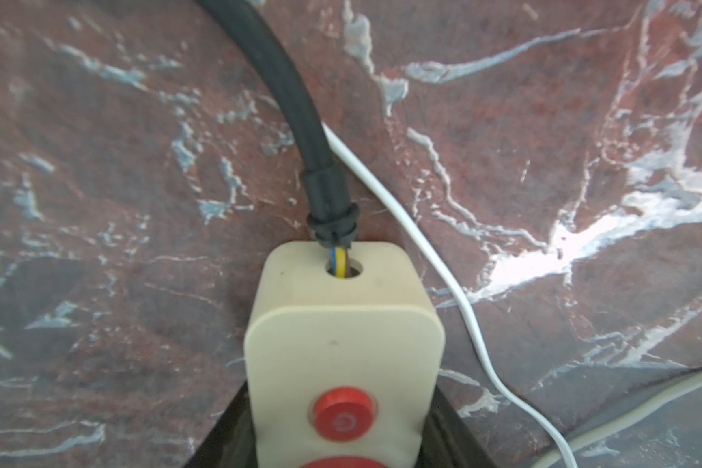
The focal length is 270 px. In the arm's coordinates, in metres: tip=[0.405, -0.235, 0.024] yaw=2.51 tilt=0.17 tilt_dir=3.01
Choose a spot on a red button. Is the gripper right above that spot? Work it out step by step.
Red button: pixel (344, 414)
Going straight down, the gripper lands at: (337, 377)
Error right in the image ≈ -0.002 m
Error up in the image ≈ 0.018 m, ignoring height (the point only appears below the landing spot because of the viewpoint)
Image right, in the arm's axes = (cos(yaw), sin(yaw)) = (cos(2.51), sin(2.51)) = (-0.807, 0.590)
Image up, in the arm's axes = (-sin(yaw), cos(yaw)) = (-0.590, -0.807)
Move = error right · image right + error up · image up = -0.002 · (-0.807, 0.590) + 0.018 · (-0.590, -0.807) = (-0.009, -0.016) m
Target = tip + move = (0.405, -0.235) + (-0.009, -0.016) = (0.396, -0.251) m
Distance to move = √((-0.009)² + (-0.016)²) = 0.018 m
Lined up (within 0.02 m)? 0.018 < 0.02, so yes
